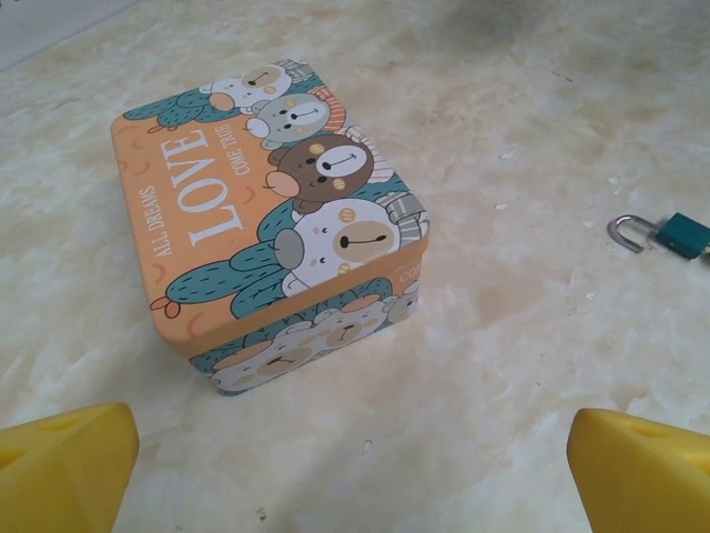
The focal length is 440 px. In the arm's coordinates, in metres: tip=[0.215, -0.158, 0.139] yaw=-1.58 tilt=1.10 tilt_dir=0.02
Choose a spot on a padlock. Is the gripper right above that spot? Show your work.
Padlock: pixel (667, 233)
Going straight down, the gripper lands at: (370, 517)
Offset right in the picture ~ 0.183 m
Offset up in the picture ~ 0.145 m
Picture right, in the arm's axes = (cos(yaw), sin(yaw)) = (cos(-1.58), sin(-1.58)) = (-0.009, -1.000)
Picture up, in the arm's axes = (-sin(yaw), cos(yaw)) = (1.000, -0.009)
Move = offset right * picture right + offset up * picture up = 0.183 * (-0.009, -1.000) + 0.145 * (1.000, -0.009) = (0.143, -0.184) m
Goal = tip + move = (0.215, -0.158) + (0.143, -0.184) = (0.358, -0.342) m
Length of the move = sqrt(0.143**2 + (-0.184)**2) = 0.233 m
Lined up (within 0.02 m)? 0.233 >= 0.02, so no
